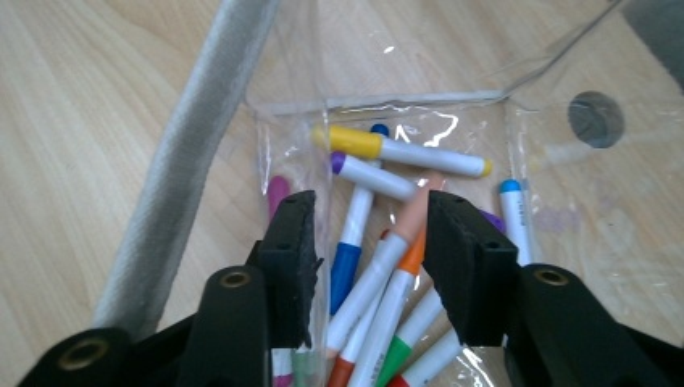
What's the distance from my viewpoint to point (368, 271)? Roughly is fine. -> Somewhere near 23 centimeters.
i need the depth for the blue-capped marker at (515, 212)
Roughly is fine. -> Close to 25 centimeters.
Where along the depth axis is point (244, 313), counting from the camera? Roughly is fine. -> Roughly 6 centimeters from the viewpoint.
How far away from the viewer does the purple-capped marker at (375, 179) sit? Roughly is fine. -> The purple-capped marker at (375, 179) sits about 23 centimeters away.
What distance is there between the yellow-capped marker at (404, 153) and the blue-capped marker at (515, 212)? Roughly is fine. -> Close to 9 centimeters.
